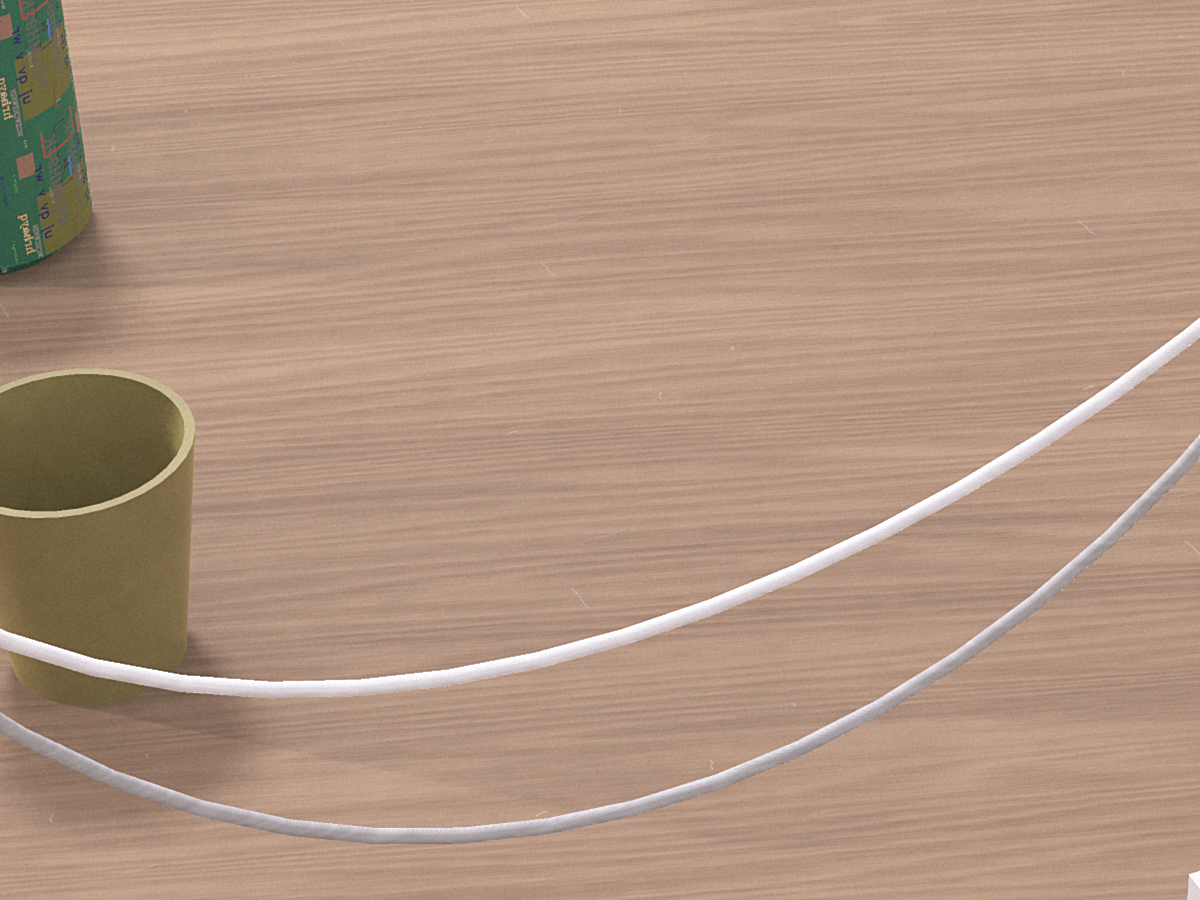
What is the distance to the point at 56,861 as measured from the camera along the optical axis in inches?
39.87

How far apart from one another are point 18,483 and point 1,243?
0.197 metres

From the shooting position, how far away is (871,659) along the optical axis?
1.069 m

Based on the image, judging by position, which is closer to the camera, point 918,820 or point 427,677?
point 427,677

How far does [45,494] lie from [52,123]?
206 mm

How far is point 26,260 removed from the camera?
126.4 cm

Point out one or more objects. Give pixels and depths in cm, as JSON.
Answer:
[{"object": "cup", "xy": [100, 552], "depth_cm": 102.8}]

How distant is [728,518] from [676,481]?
27 millimetres

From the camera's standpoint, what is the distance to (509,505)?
1.142 metres

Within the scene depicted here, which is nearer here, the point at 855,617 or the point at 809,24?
the point at 855,617

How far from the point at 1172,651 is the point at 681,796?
0.287m

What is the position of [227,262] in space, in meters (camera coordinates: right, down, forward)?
(-0.132, -0.067, 1.270)

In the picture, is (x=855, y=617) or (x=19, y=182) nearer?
(x=855, y=617)

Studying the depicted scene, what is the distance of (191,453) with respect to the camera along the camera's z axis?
41.04 inches

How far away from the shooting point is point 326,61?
1.387 metres

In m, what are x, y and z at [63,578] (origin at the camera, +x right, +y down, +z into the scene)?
(-0.155, 0.037, 1.032)

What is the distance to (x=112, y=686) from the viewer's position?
1.065 metres

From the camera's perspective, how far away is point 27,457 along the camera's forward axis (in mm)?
1081
